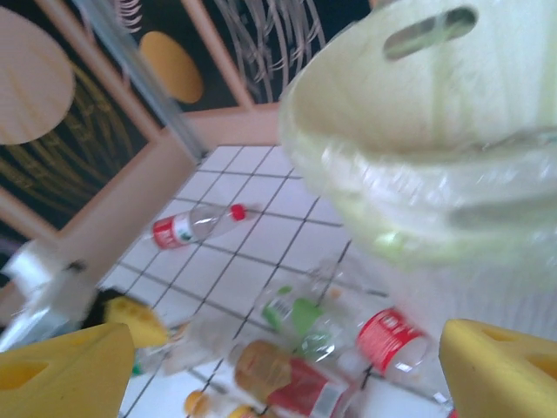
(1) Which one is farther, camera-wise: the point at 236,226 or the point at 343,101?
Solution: point at 236,226
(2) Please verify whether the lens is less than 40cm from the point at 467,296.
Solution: yes
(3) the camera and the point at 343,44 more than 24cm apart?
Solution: yes
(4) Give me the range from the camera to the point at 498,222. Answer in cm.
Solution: 16.7
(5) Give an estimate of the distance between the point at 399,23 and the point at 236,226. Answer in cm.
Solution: 45.2
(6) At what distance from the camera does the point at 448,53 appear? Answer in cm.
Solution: 35.2
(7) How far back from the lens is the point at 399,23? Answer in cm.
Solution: 33.9
